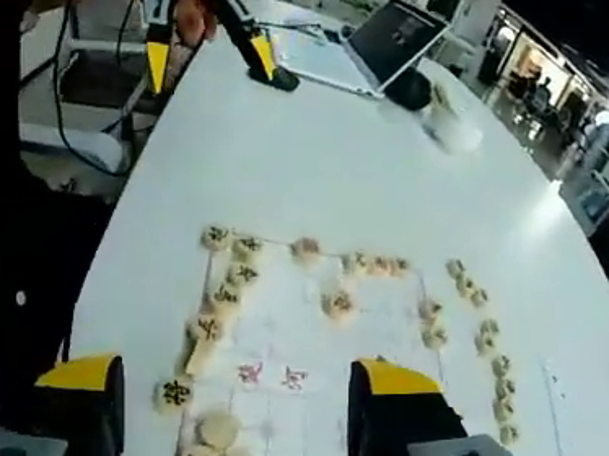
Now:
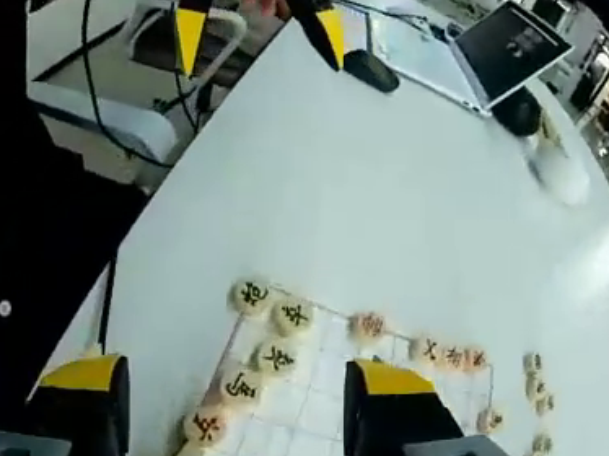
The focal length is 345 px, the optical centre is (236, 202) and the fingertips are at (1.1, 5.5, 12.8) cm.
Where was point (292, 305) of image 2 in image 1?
[247, 238]
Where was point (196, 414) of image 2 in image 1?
[198, 319]
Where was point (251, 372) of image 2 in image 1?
[230, 285]
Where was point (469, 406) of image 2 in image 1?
[407, 299]
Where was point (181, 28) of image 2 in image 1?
[152, 58]
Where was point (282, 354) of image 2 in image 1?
[248, 269]
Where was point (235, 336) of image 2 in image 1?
[211, 265]
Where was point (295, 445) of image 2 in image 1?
[278, 337]
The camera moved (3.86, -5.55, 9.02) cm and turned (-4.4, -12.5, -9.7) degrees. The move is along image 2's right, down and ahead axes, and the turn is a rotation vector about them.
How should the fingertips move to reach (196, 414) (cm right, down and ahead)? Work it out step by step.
Match in image 1: (198, 319)
Lens distortion: too large to triangulate
Depth by eye ≈ 17.4 cm
Right of the camera ≈ -2.4 cm
Down from the camera ≈ 12.5 cm
From the fingertips = (right, down, depth) - fingertips = (-2.4, 12.5, 17.4) - (1.1, 5.5, 12.8) = (-3.5, 7.0, 4.6) cm
Between the fingers? no
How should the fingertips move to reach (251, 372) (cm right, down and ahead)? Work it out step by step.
Match in image 1: (230, 285)
Lens distortion: too large to triangulate
Depth by eye ≈ 19.7 cm
Right of the camera ≈ 1.0 cm
Down from the camera ≈ 10.6 cm
From the fingertips = (right, down, depth) - fingertips = (1.0, 10.6, 19.7) - (1.1, 5.5, 12.8) = (-0.1, 5.1, 6.9) cm
Between the fingers? no
